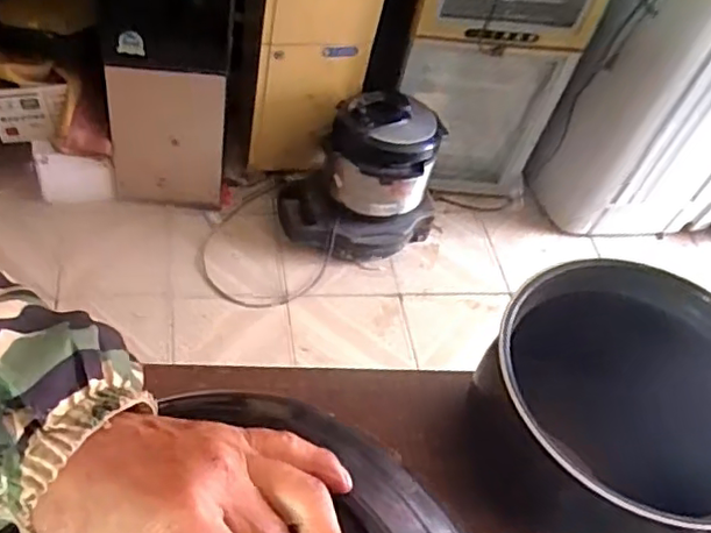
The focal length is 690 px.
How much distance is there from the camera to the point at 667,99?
186.1cm

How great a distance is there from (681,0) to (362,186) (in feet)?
2.464

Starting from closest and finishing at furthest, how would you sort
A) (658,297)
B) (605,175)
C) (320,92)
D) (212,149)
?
1. (658,297)
2. (212,149)
3. (320,92)
4. (605,175)

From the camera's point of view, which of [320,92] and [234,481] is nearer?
[234,481]

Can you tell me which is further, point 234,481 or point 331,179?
point 331,179

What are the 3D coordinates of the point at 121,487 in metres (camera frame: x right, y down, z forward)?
(-0.093, 0.088, 0.256)

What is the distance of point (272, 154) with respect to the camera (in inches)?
78.40

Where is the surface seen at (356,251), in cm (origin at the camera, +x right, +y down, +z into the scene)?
(-1.6, -3.7, 188.7)

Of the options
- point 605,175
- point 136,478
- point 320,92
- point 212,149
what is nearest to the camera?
point 136,478

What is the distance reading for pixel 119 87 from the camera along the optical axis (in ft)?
5.103

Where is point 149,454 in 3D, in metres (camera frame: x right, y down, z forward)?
(-0.086, 0.078, 0.271)

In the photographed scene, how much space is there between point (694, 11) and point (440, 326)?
86.0 cm

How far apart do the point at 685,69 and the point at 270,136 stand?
996 mm

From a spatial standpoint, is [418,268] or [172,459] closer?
[172,459]

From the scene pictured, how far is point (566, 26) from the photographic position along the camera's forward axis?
1.746m

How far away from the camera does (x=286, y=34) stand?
5.509 ft

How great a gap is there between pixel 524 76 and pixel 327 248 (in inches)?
28.16

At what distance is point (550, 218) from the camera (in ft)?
7.063

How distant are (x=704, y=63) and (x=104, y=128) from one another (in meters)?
1.400

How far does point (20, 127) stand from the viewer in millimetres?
1659

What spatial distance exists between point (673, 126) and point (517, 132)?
1.240ft

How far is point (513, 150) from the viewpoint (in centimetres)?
212.1

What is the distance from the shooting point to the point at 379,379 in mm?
762
